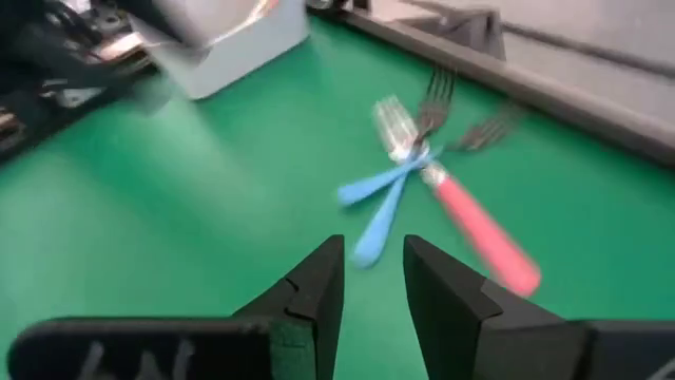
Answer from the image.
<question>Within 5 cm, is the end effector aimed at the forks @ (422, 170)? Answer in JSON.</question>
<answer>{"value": false}</answer>
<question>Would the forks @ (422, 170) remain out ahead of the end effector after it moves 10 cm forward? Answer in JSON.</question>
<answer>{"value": true}</answer>
